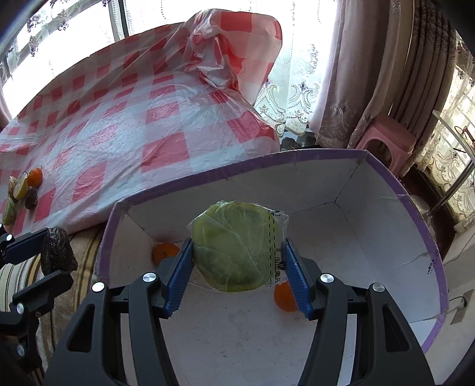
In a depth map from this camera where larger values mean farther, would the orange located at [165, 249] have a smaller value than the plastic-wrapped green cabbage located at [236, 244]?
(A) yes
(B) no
(B) no
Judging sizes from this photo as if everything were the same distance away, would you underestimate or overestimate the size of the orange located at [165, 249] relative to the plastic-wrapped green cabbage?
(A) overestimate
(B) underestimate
(B) underestimate
